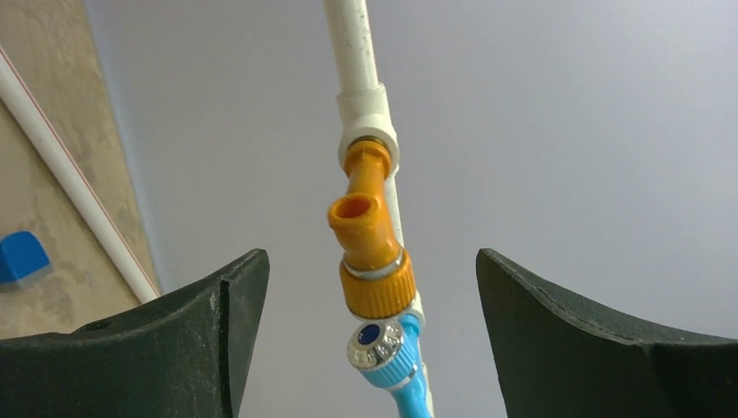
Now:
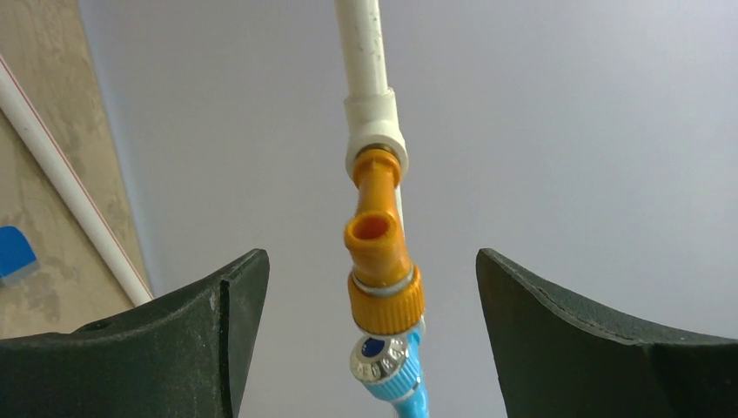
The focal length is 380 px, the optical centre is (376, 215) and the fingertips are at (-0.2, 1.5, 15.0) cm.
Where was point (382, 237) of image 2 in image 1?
[363, 215]
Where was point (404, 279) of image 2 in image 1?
[392, 263]
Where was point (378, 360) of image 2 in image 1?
[373, 347]
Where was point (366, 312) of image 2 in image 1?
[357, 296]
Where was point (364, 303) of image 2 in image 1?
[354, 287]
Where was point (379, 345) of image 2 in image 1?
[375, 332]
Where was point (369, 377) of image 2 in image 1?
[365, 364]
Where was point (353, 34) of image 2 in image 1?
[342, 31]
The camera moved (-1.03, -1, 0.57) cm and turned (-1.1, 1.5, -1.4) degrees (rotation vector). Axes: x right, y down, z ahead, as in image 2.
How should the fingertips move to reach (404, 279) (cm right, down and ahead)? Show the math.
Match in image 1: (392, 263)
Lens distortion: small
With the camera's turn undone = (392, 263) rotated by (1.1, -1.5, 1.4) degrees = (381, 256)
Shift in x = 381 − 404 = -23 px
Pixels from centre = 381 − 376 = 5 px
Depth = (focal length × move right − pixels from centre × move ahead) ÷ shift = (380 × (-1.03) − 5 × 0.57) ÷ (-23) = (-391.4 − 2.85) ÷ (-23) = -394.25 ÷ (-23) = 17.1 cm
Right of the camera = (x − centre x) × depth ÷ focal length = (404 − 376) × 17.1 ÷ 380 = 1.3 cm
Down from the camera = (y − centre y) × depth ÷ focal length = (279 − 215) × 17.1 ÷ 380 = 2.9 cm
Offset = (right, down, depth) − fingertips = (1.3, 2.9, 17.1) − (-0.2, 1.5, 15.0) = (1.5, 1.4, 2.1) cm
Is that point where the fingertips would close? no
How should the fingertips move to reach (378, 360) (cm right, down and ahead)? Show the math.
Match in image 1: (373, 347)
Lens distortion: small
With the camera's turn undone = (373, 347) rotated by (1.1, -1.5, 1.4) degrees = (360, 339)
Shift in y = 339 − 360 = -21 px
Pixels from centre = 339 − 215 = 124 px
Depth = (focal length × move down − pixels from centre × move ahead) ÷ shift = (380 × (-1) − 124 × 0.57) ÷ (-21) = (-380 − 70.68) ÷ (-21) = -450.68 ÷ (-21) = 21.5 cm
Right of the camera = (x − centre x) × depth ÷ focal length = (378 − 376) × 21.5 ÷ 380 = 0.1 cm
Down from the camera = (y − centre y) × depth ÷ focal length = (360 − 215) × 21.5 ÷ 380 = 8.2 cm
Offset = (right, down, depth) − fingertips = (0.1, 8.2, 21.5) − (-0.2, 1.5, 15.0) = (0.3, 6.7, 6.5) cm
Is that point where the fingertips would close? no
